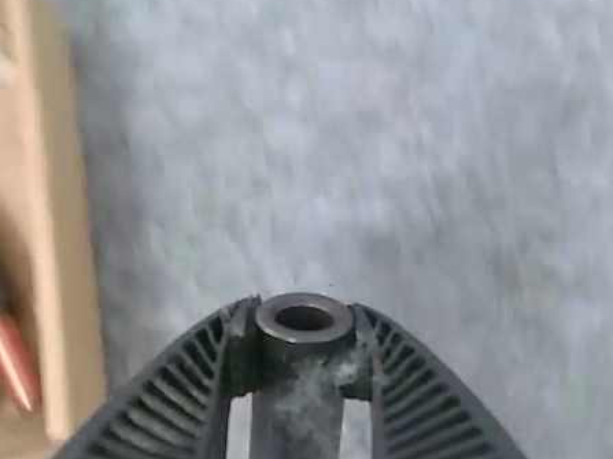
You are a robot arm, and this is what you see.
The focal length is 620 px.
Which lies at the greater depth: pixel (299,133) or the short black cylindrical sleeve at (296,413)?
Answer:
Pixel (299,133)
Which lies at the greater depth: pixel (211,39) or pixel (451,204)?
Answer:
Pixel (211,39)
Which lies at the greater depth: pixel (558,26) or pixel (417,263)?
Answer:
Pixel (558,26)
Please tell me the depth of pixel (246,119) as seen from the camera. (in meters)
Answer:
0.239m
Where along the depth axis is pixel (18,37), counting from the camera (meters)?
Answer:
0.212m
